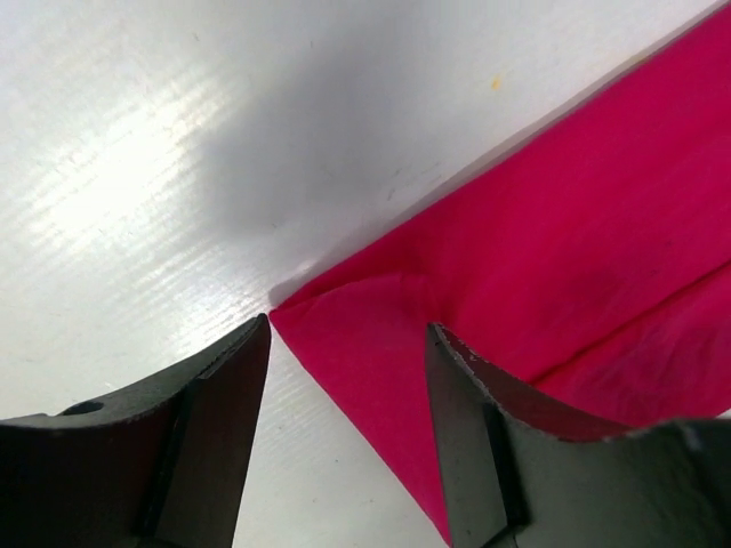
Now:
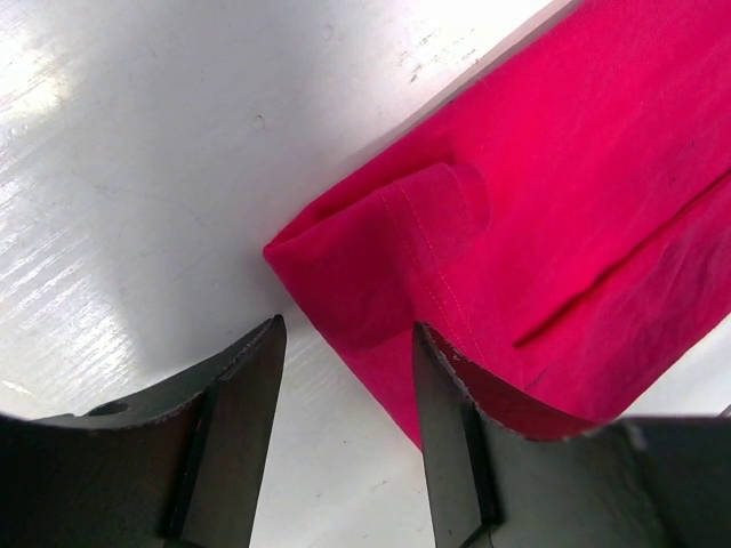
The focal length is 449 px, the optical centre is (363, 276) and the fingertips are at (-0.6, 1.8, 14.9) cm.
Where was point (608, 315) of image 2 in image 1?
[587, 387]
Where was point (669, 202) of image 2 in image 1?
[651, 292]
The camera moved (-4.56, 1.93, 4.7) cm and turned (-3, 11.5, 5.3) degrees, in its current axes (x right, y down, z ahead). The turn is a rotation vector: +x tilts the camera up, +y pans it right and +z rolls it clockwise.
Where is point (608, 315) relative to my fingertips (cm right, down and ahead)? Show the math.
Same point in image 1: (587, 387)
Lens distortion: small
Corrected for the turn = (587, 387) rotated by (3, -11.5, -5.3) degrees = (489, 340)
Shift in x = 489 - 608 = -119 px
Pixels from centre = 489 - 363 = 126 px
Depth = (focal length * move right - pixels from centre * move ahead) / shift = (449 * (-4.56) - 126 * 4.7) / (-119) = (-2047.44 - 592.2) / (-119) = -2639.64 / (-119) = 22.2 cm
Right of the camera = (x - centre x) * depth / focal length = (608 - 363) * 22.2 / 449 = 12.1 cm
Down from the camera = (y - centre y) * depth / focal length = (315 - 276) * 22.2 / 449 = 1.9 cm
Offset = (right, down, depth) - fingertips = (12.1, 1.9, 22.2) - (-0.6, 1.8, 14.9) = (12.7, 0.1, 7.3) cm
If I closed now, would that point be between the fingertips? no
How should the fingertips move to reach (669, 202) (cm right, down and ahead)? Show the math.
Same point in image 1: (651, 292)
Lens distortion: small
Corrected for the turn = (651, 292) rotated by (3, -11.5, -5.3) degrees = (536, 248)
Shift in x = 536 - 669 = -133 px
Pixels from centre = 536 - 363 = 173 px
Depth = (focal length * move right - pixels from centre * move ahead) / shift = (449 * (-4.56) - 173 * 4.7) / (-133) = (-2047.44 - 813.1) / (-133) = -2860.54 / (-133) = 21.5 cm
Right of the camera: about 14.9 cm
Down from the camera: about -3.6 cm
Offset = (right, down, depth) - fingertips = (14.9, -3.6, 21.5) - (-0.6, 1.8, 14.9) = (15.5, -5.4, 6.6) cm
If I closed now, would that point be between the fingertips? no
